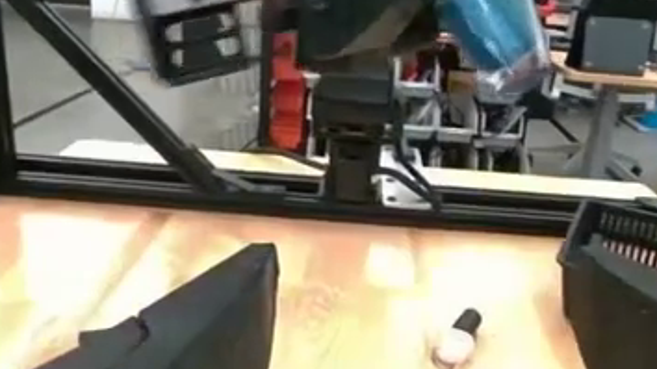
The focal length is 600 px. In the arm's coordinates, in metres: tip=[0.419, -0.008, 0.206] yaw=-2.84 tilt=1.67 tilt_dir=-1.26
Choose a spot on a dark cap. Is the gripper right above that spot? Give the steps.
Dark cap: pixel (466, 323)
Spot straight below the gripper: below the image
Error right in the image ≈ 0.076 m
Error up in the image ≈ 0.286 m
Image right, in the arm's axes = (cos(yaw), sin(yaw)) = (cos(-2.84), sin(-2.84)) = (-0.955, -0.297)
Image up, in the arm's axes = (-sin(yaw), cos(yaw)) = (0.297, -0.955)
Move = error right × image right + error up × image up = 0.076 × (-0.955, -0.297) + 0.286 × (0.297, -0.955) = (0.012, -0.296) m
Target = tip + move = (0.419, -0.008) + (0.012, -0.296) = (0.431, -0.304) m
Distance to move = √(0.012² + (-0.296)²) = 0.296 m
Lined up (within 0.02 m)? 0.296 ≥ 0.02, so no
